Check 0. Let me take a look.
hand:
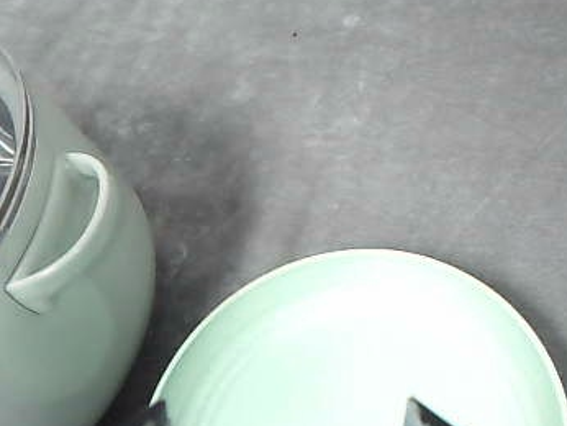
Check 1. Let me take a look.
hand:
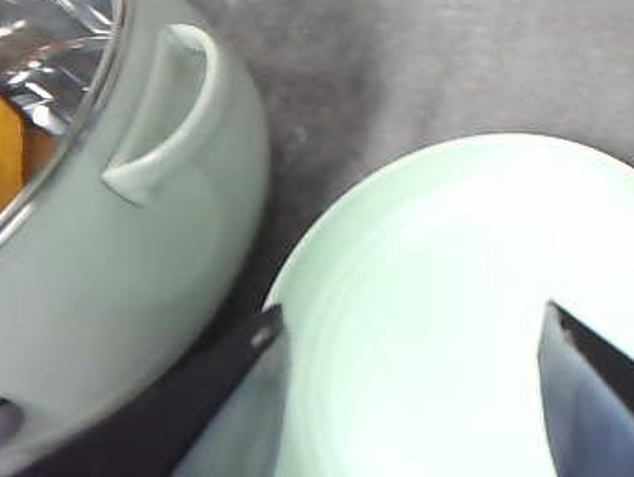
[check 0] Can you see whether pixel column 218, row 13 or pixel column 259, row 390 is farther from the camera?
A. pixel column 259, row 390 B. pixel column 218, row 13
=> B
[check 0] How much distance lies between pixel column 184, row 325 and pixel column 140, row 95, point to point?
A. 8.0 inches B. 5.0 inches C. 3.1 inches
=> A
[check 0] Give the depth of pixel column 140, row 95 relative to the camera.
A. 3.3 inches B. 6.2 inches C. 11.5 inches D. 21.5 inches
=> D
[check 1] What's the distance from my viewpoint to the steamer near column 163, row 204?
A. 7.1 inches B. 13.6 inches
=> B
